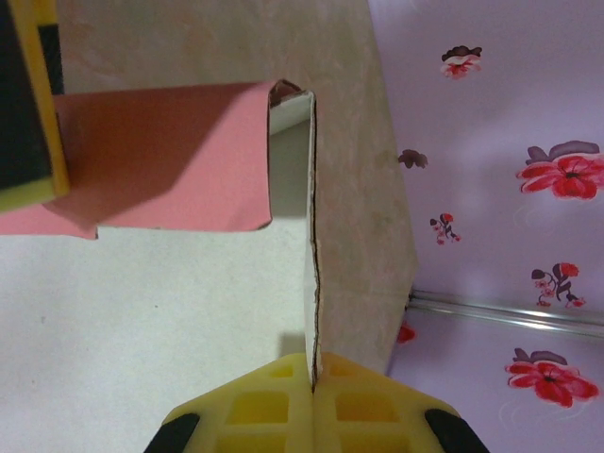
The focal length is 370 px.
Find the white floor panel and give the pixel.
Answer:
(142, 321)

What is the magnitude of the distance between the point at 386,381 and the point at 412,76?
461mm

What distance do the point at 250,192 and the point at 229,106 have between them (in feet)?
0.06

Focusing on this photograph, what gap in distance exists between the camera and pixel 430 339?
0.68 m

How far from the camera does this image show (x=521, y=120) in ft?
1.44

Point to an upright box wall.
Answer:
[309, 208]

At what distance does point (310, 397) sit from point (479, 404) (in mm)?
620

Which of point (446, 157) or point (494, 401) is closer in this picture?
point (446, 157)

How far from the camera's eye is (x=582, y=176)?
1.483ft

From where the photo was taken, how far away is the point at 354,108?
15.97 inches

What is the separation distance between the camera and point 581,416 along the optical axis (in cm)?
51.5

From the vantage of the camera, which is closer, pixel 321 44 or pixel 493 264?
pixel 321 44

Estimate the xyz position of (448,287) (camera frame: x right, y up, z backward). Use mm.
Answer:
(270, -113, -687)

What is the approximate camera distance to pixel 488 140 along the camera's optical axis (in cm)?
47.2

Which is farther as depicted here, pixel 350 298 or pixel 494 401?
pixel 494 401

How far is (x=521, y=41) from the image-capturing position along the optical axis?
0.39m

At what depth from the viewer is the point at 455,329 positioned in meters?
0.67

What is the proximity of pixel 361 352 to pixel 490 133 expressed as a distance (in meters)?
0.32

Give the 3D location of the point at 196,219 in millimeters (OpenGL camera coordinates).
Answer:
(-24, 2, -81)
